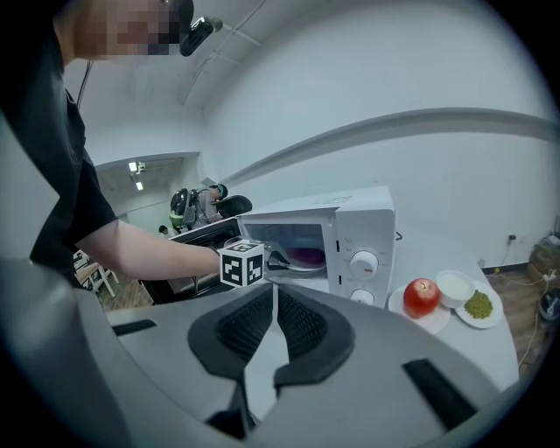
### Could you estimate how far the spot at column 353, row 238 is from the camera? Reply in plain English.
That's 18 cm.

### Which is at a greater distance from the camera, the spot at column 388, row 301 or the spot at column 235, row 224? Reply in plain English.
The spot at column 235, row 224 is deeper.

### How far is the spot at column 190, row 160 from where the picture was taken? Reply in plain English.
The spot at column 190, row 160 sits about 279 cm away.

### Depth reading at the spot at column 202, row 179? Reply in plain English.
About 229 cm from the camera.

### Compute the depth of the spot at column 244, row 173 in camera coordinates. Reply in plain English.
198 cm, roughly.

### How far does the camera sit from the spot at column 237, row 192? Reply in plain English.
It's 226 cm away.

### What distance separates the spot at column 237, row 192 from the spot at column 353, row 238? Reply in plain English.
I'd say 230 cm.

